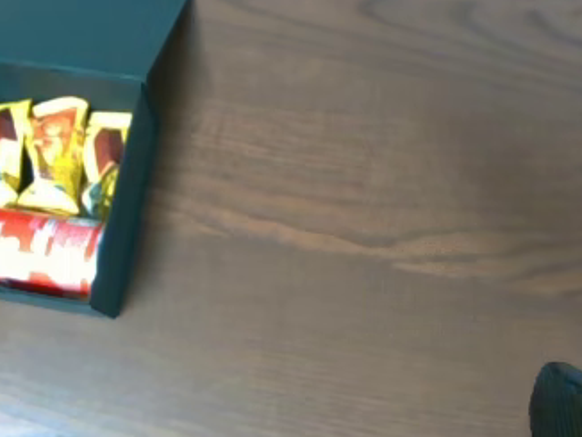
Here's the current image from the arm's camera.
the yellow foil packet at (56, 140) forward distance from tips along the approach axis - 39 cm
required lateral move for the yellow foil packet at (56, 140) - left
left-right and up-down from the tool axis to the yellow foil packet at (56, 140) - 16 cm left; 9 cm down
